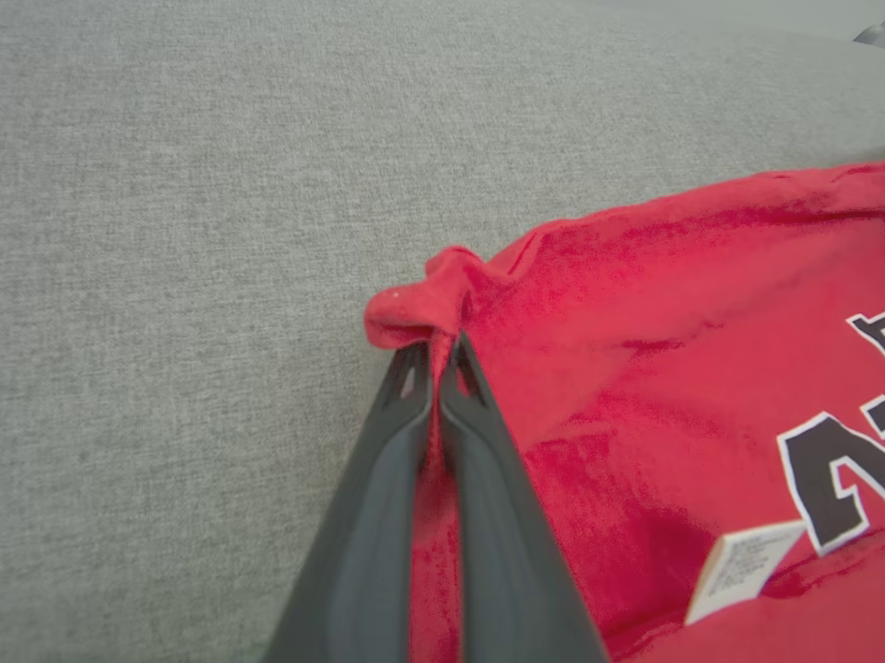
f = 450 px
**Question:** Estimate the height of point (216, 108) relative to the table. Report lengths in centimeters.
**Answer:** 0.0

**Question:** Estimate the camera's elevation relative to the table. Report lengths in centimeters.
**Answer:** 13.1

